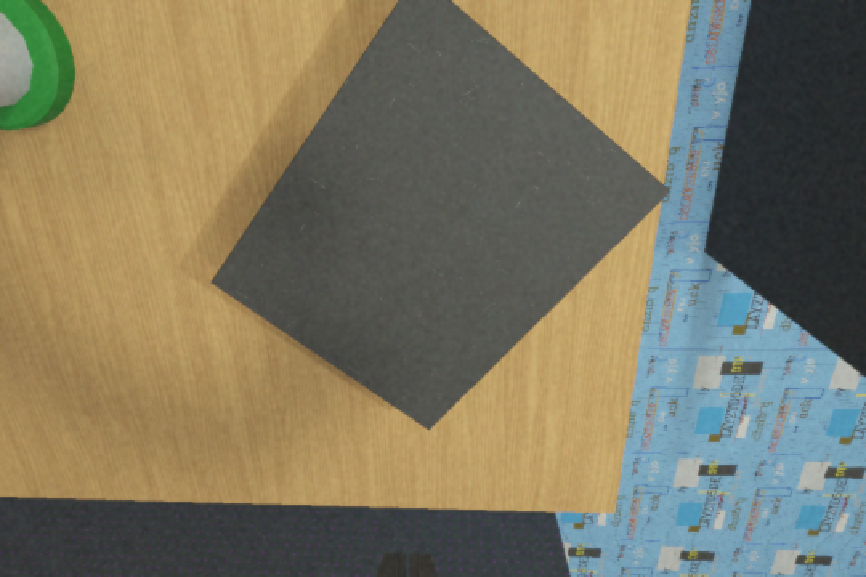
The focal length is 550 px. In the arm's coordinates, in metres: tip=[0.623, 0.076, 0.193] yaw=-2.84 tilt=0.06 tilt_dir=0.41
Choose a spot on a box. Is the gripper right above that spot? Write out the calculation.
Box: pixel (435, 213)
Where the gripper would land: (430, 242)
Error right in the image ≈ 0.002 m
Error up in the image ≈ 0.018 m
Image right, in the arm's axes = (cos(yaw), sin(yaw)) = (cos(-2.84), sin(-2.84)) = (-0.955, -0.297)
Image up, in the arm's axes = (-sin(yaw), cos(yaw)) = (0.297, -0.955)
Move = error right * image right + error up * image up = 0.002 * (-0.955, -0.297) + 0.018 * (0.297, -0.955) = (0.003, -0.018) m
New position = tip + move = (0.623, 0.076) + (0.003, -0.018) = (0.626, 0.058) m
Distance to move = sqrt(0.003^2 + (-0.018)^2) = 0.018 m
Lined up (within 0.02 m)? 0.018 < 0.02, so yes
